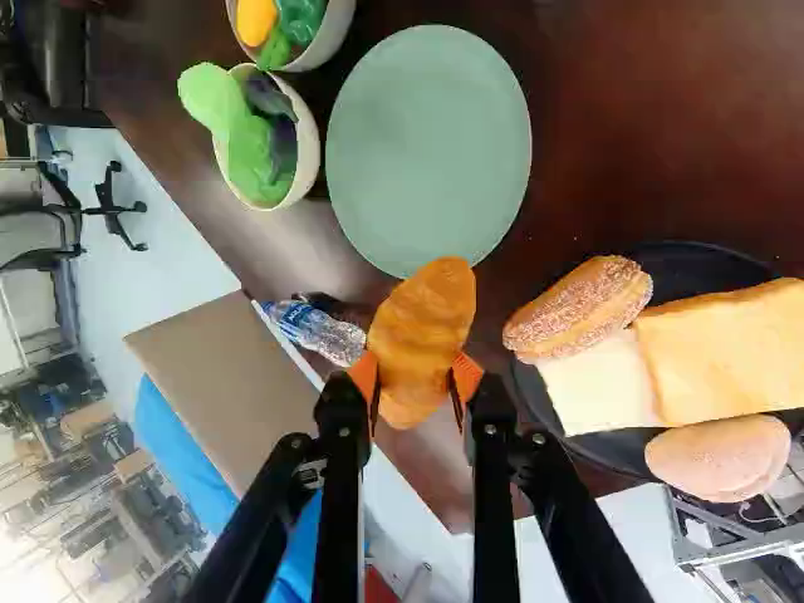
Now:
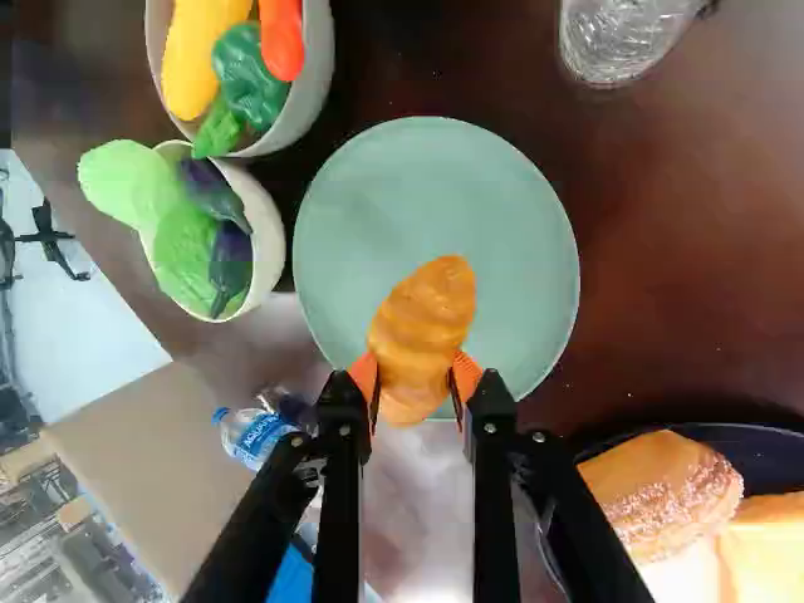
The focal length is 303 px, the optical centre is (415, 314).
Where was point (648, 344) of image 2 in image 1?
[588, 193]
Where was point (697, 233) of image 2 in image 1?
[618, 95]
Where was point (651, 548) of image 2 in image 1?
[576, 327]
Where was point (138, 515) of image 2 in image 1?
[201, 405]
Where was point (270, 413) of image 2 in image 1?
[306, 302]
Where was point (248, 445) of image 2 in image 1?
[291, 320]
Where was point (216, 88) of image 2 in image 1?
[275, 17]
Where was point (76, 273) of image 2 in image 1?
[134, 244]
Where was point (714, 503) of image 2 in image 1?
[621, 286]
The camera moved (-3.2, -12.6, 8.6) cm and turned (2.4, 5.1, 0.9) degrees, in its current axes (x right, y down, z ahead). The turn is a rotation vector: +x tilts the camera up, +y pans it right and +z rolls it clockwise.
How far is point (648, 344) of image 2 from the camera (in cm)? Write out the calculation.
Match in image 1: (588, 193)
Lens distortion: small
Corrected for the turn = (588, 193) rotated by (-2.4, -5.1, -0.9) degrees = (550, 210)
Parallax in y = 210 - 344 = -134 px
Pixels from centre = 210 - 314 = -104 px
Depth = (focal length * move down - pixels from centre * move ahead) / parallax = (303 * (-12.6) - (-104) * 8.6) / (-134) = (-3817.8 - (-894.4)) / (-134) = -2923.4 / (-134) = 21.8 cm
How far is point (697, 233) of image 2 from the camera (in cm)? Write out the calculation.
Match in image 1: (618, 95)
Lens distortion: small
Corrected for the turn = (618, 95) rotated by (-2.4, -5.1, -0.9) degrees = (573, 122)
Parallax in x = 573 - 697 = -124 px
Pixels from centre = 573 - 415 = 158 px
Depth = (focal length * move right - pixels from centre * move ahead) / parallax = (303 * (-3.2) - 158 * 8.6) / (-124) = (-969.6 - 1358.8) / (-124) = -2328.4 / (-124) = 18.8 cm
